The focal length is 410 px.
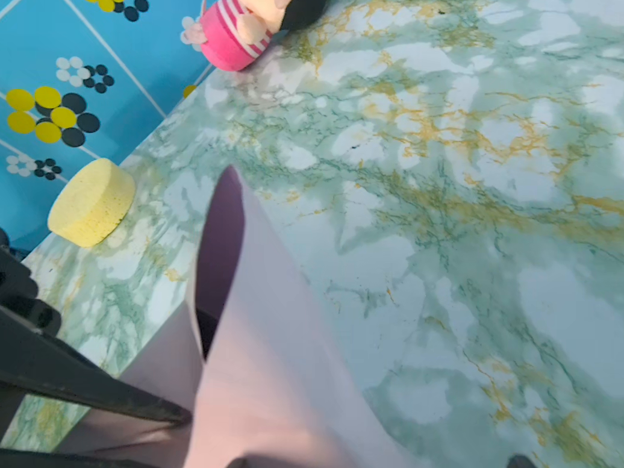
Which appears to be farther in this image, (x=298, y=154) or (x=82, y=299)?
(x=82, y=299)

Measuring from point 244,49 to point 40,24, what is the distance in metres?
0.268

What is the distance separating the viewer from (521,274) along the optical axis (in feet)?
0.751

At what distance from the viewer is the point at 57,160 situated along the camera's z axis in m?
0.649

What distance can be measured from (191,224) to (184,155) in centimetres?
11.4

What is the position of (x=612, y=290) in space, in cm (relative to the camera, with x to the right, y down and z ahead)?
(16.4, 2.8, 19.8)

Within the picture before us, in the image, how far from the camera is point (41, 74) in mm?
594

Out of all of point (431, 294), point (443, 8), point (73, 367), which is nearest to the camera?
point (73, 367)

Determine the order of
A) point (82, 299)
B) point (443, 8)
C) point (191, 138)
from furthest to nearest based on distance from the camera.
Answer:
point (191, 138) → point (82, 299) → point (443, 8)

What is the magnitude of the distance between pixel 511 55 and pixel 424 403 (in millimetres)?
266

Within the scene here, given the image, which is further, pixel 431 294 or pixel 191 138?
pixel 191 138

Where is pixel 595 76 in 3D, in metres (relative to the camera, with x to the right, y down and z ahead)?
(0.203, -0.105, 0.266)

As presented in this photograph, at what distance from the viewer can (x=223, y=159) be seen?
47.0 cm

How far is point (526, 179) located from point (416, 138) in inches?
3.90

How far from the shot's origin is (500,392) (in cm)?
20.6

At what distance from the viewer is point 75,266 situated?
0.529 metres

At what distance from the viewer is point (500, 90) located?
30.5 centimetres

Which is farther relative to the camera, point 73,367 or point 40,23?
point 40,23

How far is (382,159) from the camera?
338 mm

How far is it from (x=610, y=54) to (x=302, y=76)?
11.81 inches

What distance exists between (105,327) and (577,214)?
0.431 meters

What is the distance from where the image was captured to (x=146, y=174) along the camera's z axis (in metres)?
0.548

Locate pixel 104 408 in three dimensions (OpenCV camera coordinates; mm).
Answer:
(-62, 50, 131)
